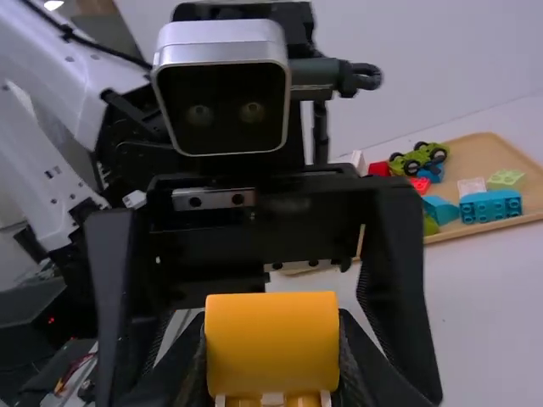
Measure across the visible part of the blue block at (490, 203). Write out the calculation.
Physical span ≈ 3.6 cm
Edge pixels: (488, 190), (493, 221)
Span in pixels = √((493 − 488)² + (221 − 190)²) = 31 px
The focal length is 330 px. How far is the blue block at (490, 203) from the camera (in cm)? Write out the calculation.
Depth = focal length × physical span ÷ span in pixels = 330 × 3.6 ÷ 31 = 38.3 cm
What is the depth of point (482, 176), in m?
0.48
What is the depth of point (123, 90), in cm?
23.7
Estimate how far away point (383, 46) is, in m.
0.67
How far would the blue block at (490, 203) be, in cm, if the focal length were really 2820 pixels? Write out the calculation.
Depth = focal length × physical span ÷ span in pixels = 2820 × 3.6 ÷ 31 = 327.5 cm
